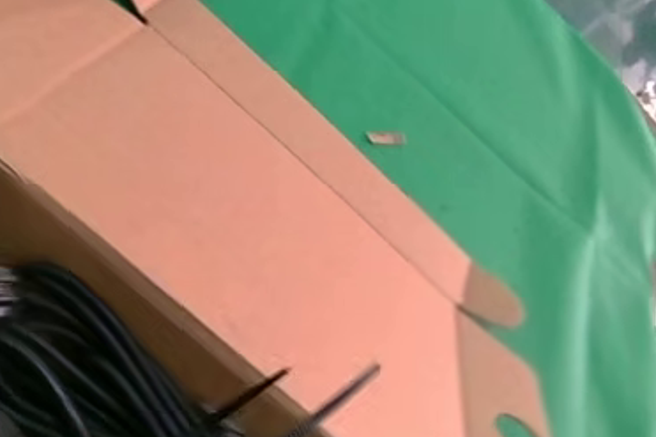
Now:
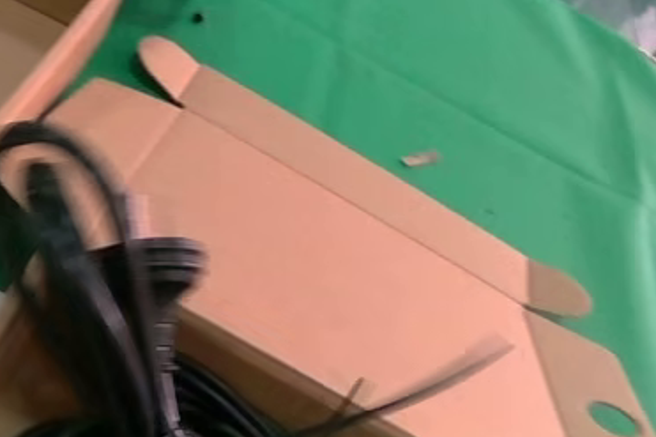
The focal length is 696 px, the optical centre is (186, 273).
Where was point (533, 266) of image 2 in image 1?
[474, 269]
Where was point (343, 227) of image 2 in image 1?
[289, 187]
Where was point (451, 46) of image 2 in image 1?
[443, 34]
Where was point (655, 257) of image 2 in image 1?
[592, 289]
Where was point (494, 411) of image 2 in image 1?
[398, 404]
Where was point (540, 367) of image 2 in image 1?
[455, 371]
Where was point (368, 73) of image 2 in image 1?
[353, 39]
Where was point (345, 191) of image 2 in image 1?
[300, 152]
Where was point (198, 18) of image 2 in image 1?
out of view
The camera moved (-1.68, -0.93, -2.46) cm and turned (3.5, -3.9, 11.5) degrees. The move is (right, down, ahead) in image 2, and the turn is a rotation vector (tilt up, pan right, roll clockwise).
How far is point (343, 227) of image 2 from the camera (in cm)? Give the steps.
Match in image 1: (289, 187)
Lens distortion: small
With the camera's turn undone = (289, 187) rotated by (-3.5, 3.9, -11.5) degrees = (322, 205)
Disparity in y = 205 − 227 = -22 px
Pixels from centre = 205 − 273 = -68 px
Depth = (focal length × move down − pixels from centre × move ahead) / disparity = (696 × (-0.93) − (-68) × (-2.46)) / (-22) = (-647.28 − 167.28) / (-22) = -814.56 / (-22) = 37.0 cm
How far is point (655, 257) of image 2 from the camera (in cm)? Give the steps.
Match in image 1: (592, 289)
Lens distortion: too large to triangulate
Estimated depth ≈ 50.3 cm
